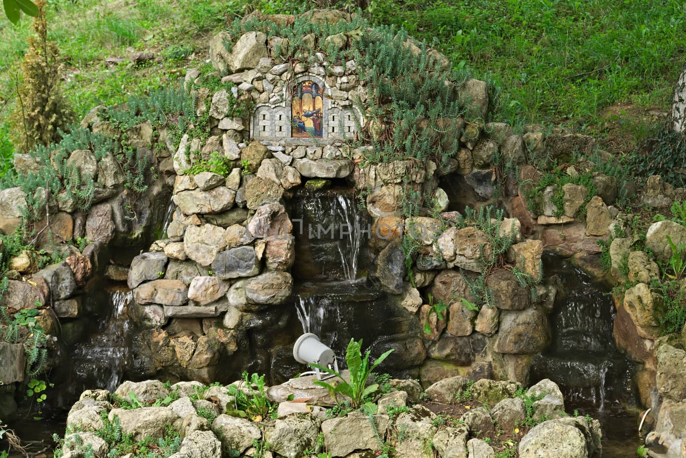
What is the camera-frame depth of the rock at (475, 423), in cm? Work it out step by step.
Opposite edges: (470, 409), (488, 436)
Actual span across the view ≈ 26.6 cm
Span in pixels = √((488 - 470)² + (436 - 409)²) = 32 px
Focal length ≈ 670 px
Distance = focal length × actual span / span in pixels = 670 × 26.6 / 32 = 556.9 cm
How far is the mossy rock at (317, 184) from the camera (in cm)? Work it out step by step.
Opposite edges: (304, 185), (330, 184)
Actual span across the view ≈ 33.9 cm
Span in pixels = √((330 - 304)² + (185 - 184)²) = 26 px
Distance = focal length × actual span / span in pixels = 670 × 33.9 / 26 = 873.6 cm
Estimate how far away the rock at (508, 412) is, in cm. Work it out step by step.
Opposite edges: (496, 423), (523, 401)
Actual span across the view ≈ 29.6 cm
Span in pixels = √((523 - 496)² + (423 - 401)²) = 35 px
Distance = focal length × actual span / span in pixels = 670 × 29.6 / 35 = 566.6 cm
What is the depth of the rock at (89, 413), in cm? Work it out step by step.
Opposite edges: (70, 408), (111, 408)
Actual span across the view ≈ 33.7 cm
Span in pixels = 111 - 70 = 41 px
Distance = focal length × actual span / span in pixels = 670 × 33.7 / 41 = 550.7 cm
